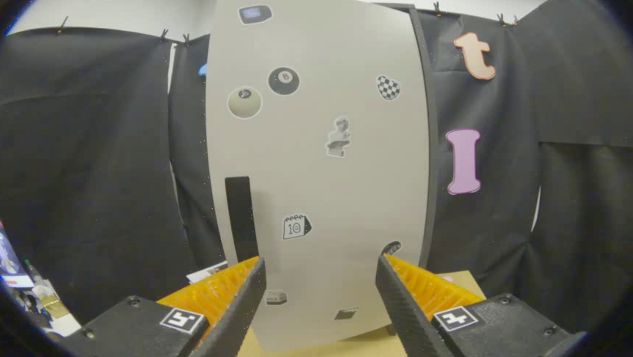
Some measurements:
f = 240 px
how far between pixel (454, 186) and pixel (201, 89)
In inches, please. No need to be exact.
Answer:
approx. 53 inches
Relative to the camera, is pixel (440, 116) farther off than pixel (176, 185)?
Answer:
no
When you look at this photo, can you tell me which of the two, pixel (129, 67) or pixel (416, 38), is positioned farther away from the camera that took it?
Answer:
pixel (129, 67)
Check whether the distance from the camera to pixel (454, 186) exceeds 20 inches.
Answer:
yes
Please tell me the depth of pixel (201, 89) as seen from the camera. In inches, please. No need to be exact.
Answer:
approx. 41 inches
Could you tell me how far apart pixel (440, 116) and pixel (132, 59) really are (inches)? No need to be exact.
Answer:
approx. 62 inches
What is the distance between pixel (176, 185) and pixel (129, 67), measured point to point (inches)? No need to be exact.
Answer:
approx. 31 inches
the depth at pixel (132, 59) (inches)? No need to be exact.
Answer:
approx. 31 inches
